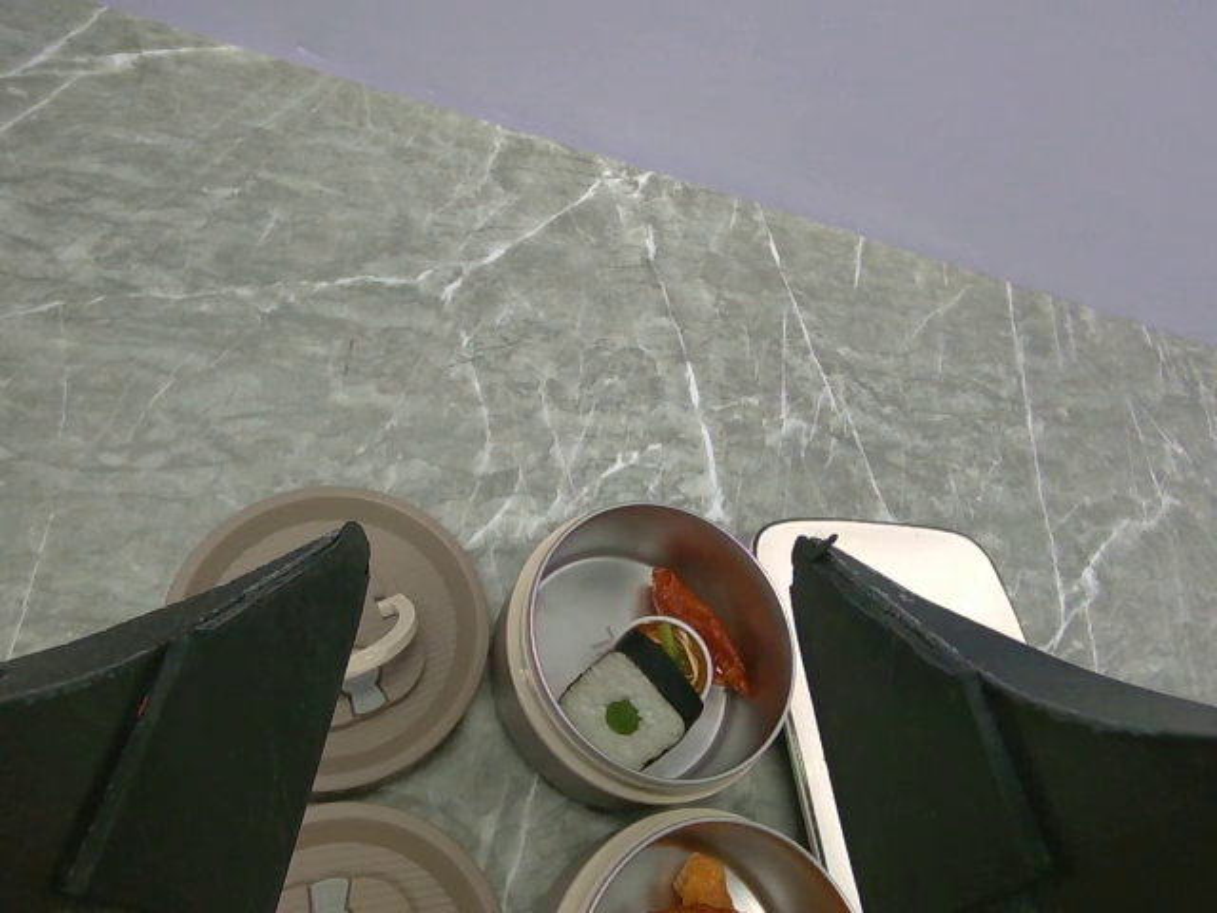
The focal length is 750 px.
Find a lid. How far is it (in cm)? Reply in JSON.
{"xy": [415, 666], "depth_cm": 27.7}
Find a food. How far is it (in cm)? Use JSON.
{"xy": [632, 704], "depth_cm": 27.2}
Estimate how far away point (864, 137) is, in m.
0.51
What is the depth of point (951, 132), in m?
0.51
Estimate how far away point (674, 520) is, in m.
0.31
